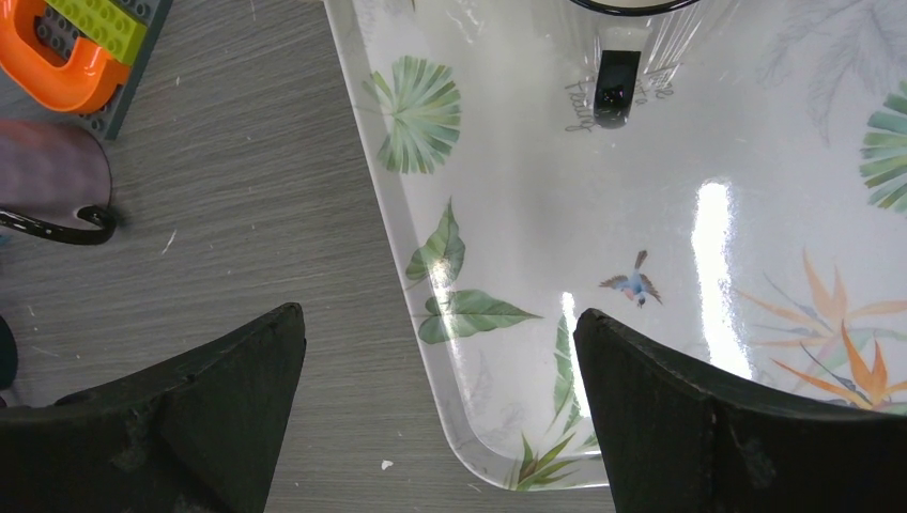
(1) How far left or right should I steer the arm to line up with the black mug @ (x=625, y=37)?
A: left 0.096 m B: right 0.096 m
Solution: B: right 0.096 m
(2) In this picture, the leaf-patterned tray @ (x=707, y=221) is left of the gripper or right?
A: right B: left
Solution: A: right
(3) what's the forward distance to the leaf-patterned tray from the fingertips along the tool axis
A: 0.022 m B: 0.044 m C: 0.088 m D: 0.176 m
Solution: C: 0.088 m
(4) How far is the black mug @ (x=625, y=37) in front of your fingers, counting only the direction they point?
A: 0.162 m B: 0.083 m C: 0.318 m
Solution: A: 0.162 m
